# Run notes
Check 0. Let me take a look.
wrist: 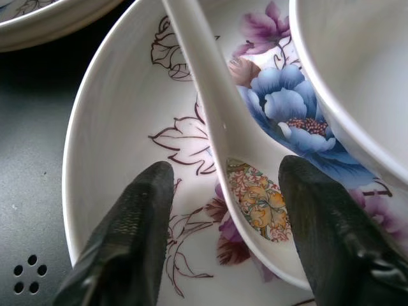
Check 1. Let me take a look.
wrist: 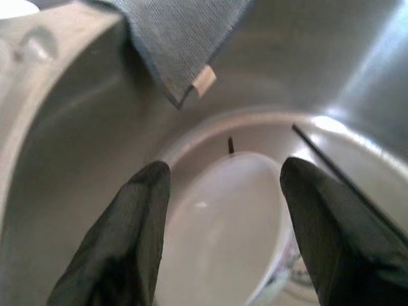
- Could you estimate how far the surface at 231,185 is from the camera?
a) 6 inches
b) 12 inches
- b
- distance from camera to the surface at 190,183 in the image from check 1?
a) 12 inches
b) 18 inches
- a
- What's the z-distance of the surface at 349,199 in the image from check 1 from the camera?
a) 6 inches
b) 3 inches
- b
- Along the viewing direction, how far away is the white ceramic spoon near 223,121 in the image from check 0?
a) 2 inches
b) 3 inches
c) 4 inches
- c
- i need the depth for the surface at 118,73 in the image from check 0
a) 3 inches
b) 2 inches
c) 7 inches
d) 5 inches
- d
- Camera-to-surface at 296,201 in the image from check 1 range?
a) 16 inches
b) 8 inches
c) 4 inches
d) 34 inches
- c
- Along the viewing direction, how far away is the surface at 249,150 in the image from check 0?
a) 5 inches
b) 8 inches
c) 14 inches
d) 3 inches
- a
